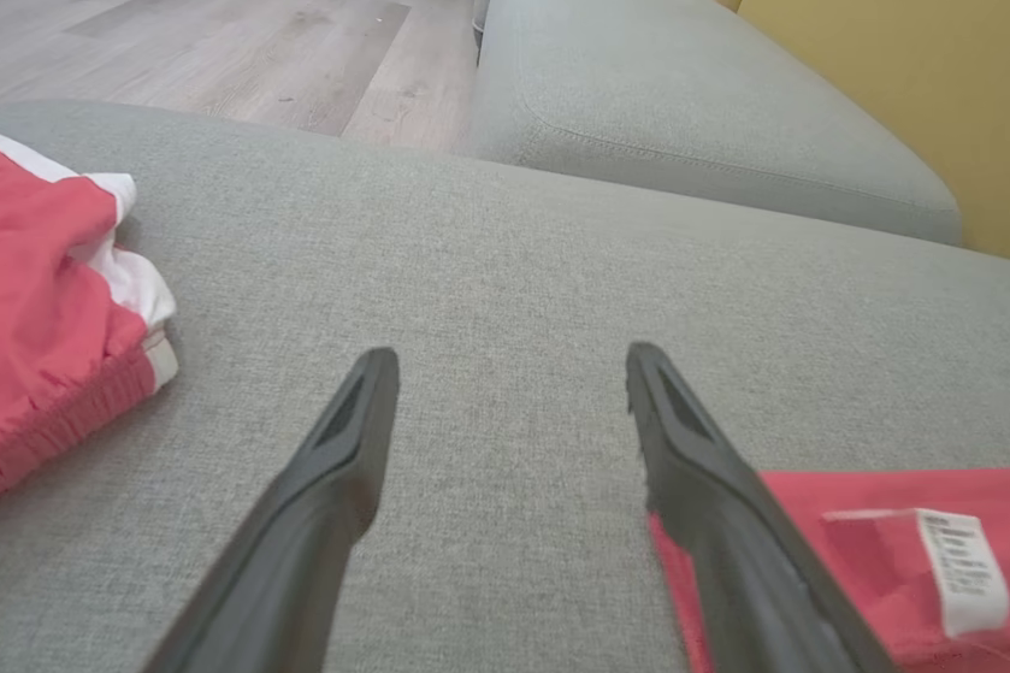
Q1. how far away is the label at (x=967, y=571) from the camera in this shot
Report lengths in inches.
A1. 7.0

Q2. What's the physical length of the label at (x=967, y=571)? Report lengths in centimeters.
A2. 3.7

